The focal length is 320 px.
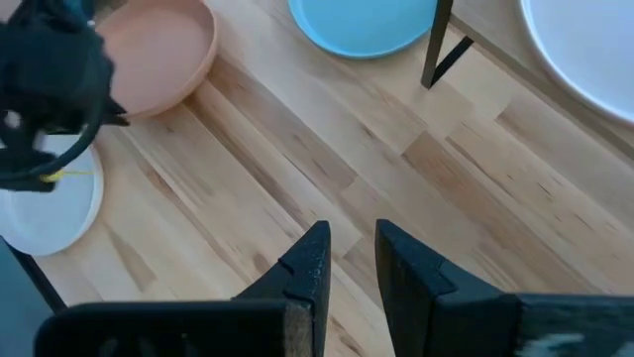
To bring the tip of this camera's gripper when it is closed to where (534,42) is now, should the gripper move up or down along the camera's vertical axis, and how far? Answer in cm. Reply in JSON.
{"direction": "up", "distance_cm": 9.6}

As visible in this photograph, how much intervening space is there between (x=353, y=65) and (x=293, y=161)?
5.03 inches

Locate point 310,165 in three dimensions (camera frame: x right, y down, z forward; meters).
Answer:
(-0.014, -0.016, 0.369)

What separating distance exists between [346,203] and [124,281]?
1.025 feet

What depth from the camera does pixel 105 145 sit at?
0.437m

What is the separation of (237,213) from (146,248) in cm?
13.7

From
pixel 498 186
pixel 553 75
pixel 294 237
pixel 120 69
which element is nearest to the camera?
pixel 553 75

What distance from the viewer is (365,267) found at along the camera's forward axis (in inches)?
13.73

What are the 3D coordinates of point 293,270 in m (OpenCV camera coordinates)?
(-0.006, 0.020, 0.069)

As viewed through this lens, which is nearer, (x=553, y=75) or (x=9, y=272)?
(x=553, y=75)

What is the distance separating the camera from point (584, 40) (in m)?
0.181

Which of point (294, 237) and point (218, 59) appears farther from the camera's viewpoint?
point (218, 59)

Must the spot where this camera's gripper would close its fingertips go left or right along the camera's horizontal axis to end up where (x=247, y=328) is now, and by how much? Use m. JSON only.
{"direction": "left", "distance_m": 0.019}

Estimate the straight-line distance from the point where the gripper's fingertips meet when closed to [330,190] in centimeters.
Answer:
25.3

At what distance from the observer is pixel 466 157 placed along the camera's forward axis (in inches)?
13.04

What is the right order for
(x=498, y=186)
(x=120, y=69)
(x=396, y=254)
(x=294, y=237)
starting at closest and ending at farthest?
1. (x=396, y=254)
2. (x=498, y=186)
3. (x=294, y=237)
4. (x=120, y=69)

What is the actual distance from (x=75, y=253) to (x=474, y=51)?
0.563 m

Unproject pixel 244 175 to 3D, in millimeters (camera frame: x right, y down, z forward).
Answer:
(-95, -5, 387)

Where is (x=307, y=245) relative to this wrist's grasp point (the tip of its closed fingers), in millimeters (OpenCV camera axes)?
(-14, -1, -26)

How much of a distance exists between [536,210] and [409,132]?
0.146 m

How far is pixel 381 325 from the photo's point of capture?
1.120 feet

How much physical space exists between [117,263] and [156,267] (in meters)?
0.060

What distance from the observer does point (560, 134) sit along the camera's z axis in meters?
0.312

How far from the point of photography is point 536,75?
0.613 ft

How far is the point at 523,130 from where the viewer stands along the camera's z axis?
320 mm

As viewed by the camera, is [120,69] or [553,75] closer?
[553,75]

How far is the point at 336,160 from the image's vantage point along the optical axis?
1.188 feet
